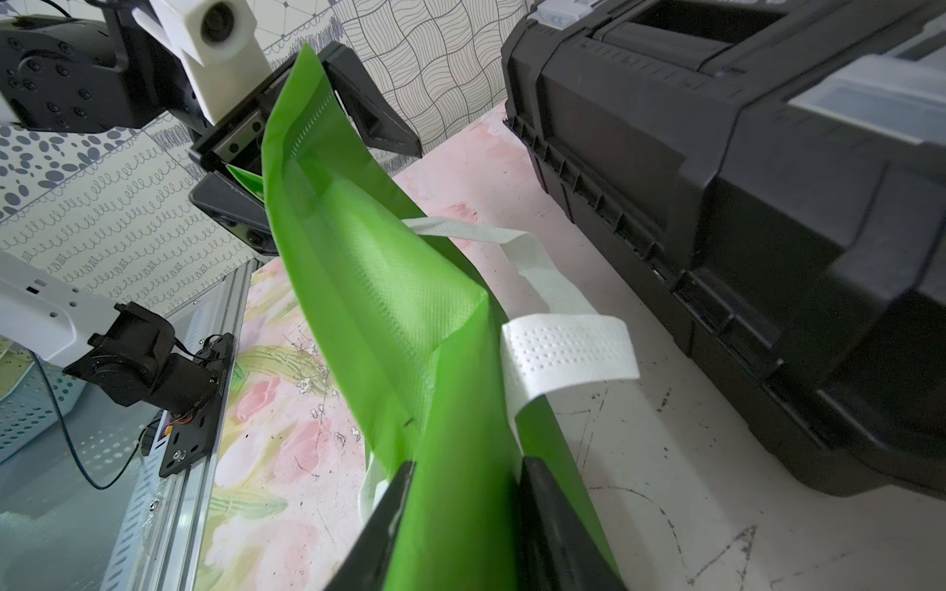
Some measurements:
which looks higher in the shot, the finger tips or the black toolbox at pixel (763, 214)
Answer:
In the shot, the black toolbox at pixel (763, 214) appears higher than the finger tips.
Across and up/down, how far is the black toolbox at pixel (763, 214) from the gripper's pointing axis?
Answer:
Go 11.4 cm to the right and 5.4 cm up.
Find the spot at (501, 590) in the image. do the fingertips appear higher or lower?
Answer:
The fingertips are higher in the image.
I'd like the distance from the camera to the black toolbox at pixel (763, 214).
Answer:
The depth is 12.9 cm.
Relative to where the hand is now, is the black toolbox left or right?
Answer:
From what I can see, right.
